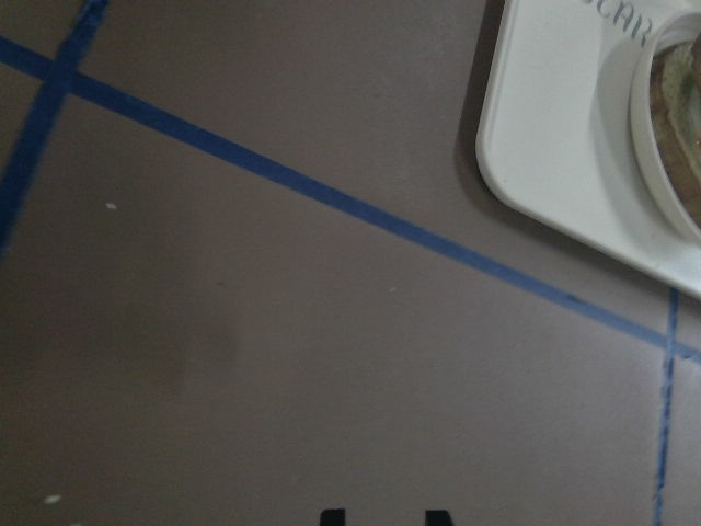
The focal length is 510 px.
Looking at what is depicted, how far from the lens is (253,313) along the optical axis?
229mm

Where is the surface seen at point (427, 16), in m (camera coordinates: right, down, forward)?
(0.044, -0.144, 0.294)

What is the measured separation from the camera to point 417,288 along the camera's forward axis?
270mm

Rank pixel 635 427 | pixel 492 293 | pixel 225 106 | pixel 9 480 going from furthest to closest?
pixel 635 427, pixel 492 293, pixel 225 106, pixel 9 480

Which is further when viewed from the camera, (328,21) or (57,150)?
(328,21)

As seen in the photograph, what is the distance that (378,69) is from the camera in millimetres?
274

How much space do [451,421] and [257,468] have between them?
4.18 inches

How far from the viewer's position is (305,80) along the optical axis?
253mm

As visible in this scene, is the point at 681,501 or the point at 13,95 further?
the point at 681,501

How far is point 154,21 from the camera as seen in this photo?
0.223m

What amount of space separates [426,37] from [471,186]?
0.089m

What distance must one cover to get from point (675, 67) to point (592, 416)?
0.815ft

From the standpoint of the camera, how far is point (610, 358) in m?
0.331

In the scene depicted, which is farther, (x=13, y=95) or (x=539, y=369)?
(x=539, y=369)

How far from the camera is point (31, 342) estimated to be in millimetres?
190

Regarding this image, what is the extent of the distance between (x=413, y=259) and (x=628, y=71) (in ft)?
0.801

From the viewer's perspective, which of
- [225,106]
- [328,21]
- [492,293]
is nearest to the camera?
[225,106]

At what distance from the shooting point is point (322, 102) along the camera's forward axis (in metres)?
0.256

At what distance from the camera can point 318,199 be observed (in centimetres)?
24.9

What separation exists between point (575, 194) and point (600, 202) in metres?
0.024

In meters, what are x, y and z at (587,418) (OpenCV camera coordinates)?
(0.147, 0.095, 0.316)

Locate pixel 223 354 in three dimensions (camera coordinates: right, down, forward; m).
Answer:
(-0.055, 0.038, 0.221)

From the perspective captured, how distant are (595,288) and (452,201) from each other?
4.83 inches
